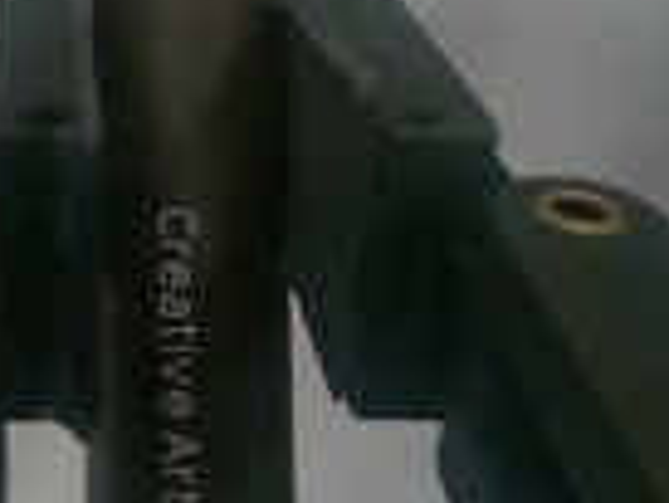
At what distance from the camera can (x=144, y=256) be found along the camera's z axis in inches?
3.81

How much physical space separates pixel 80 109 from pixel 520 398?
0.039 metres

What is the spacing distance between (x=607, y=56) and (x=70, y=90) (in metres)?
0.217

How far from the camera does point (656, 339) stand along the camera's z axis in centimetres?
7.1

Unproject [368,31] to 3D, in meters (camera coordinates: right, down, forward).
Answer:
(0.003, -0.020, 0.098)

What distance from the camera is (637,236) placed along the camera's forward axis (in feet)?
0.264

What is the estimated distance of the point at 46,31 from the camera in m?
0.092

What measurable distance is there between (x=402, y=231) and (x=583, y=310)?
18 millimetres

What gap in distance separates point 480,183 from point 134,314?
3.3 cm

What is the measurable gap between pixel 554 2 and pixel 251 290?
0.207 m

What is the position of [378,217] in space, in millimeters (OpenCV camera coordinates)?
(3, -3, 86)

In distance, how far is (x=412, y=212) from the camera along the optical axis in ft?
0.282

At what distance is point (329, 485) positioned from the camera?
0.201 m

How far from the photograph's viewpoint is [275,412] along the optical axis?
10.1 centimetres

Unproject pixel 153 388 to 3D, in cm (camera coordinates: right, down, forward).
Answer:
(-1.6, 1.2, 9.6)

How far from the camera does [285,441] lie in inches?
4.01

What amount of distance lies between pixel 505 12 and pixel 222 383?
7.96 inches

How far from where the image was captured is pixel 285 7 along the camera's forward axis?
4.03 inches
